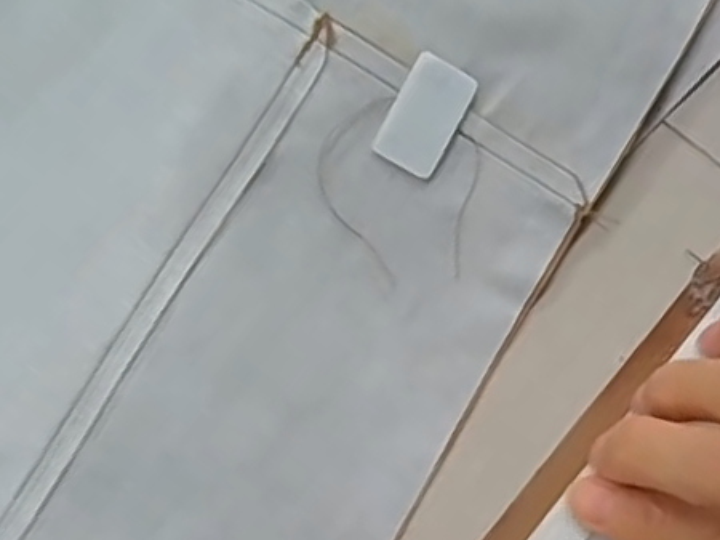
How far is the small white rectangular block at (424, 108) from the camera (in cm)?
26.4
